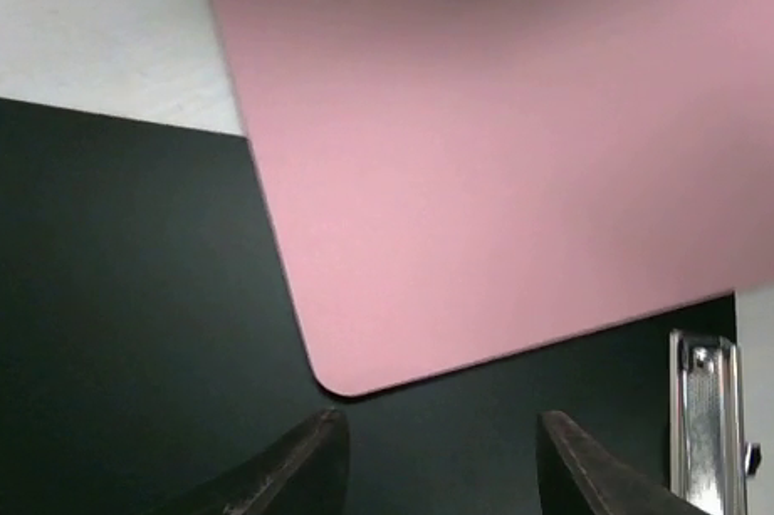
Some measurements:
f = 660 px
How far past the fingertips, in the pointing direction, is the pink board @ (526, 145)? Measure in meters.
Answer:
approximately 0.159 meters
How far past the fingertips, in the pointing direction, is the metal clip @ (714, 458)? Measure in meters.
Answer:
approximately 0.047 meters
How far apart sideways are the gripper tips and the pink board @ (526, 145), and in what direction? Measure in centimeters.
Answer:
3.2 centimeters to the right
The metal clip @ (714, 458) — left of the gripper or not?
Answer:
no
